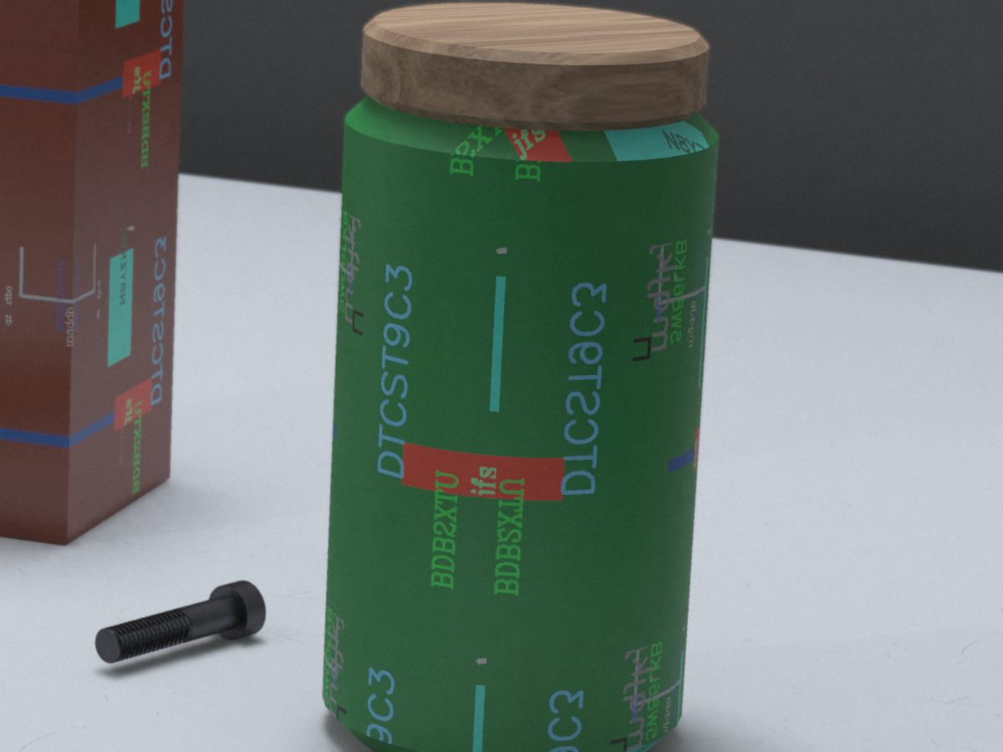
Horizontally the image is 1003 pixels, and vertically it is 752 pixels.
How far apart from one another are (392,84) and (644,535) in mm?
101

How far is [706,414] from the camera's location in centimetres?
102.8

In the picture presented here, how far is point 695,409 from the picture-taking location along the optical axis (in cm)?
73.4

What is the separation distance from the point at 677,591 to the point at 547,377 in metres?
0.060

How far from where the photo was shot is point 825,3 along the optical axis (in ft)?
4.237

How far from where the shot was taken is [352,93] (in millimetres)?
1361

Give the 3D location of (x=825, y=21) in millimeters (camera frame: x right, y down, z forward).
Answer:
(114, -124, 1293)

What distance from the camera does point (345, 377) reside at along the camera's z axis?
2.396 ft

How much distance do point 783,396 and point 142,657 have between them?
1.003 feet

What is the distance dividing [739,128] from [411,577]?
613mm

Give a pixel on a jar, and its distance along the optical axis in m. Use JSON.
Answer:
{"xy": [518, 379], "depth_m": 0.706}

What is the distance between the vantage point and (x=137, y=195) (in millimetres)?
890

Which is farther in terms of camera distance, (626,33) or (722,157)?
(722,157)

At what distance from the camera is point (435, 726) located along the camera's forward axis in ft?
2.381

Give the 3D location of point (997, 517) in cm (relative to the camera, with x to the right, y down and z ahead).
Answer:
(12.6, 3.6, 93.8)

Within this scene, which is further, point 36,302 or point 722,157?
point 722,157

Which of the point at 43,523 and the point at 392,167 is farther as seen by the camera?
the point at 43,523

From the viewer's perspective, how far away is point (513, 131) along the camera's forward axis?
2.295ft
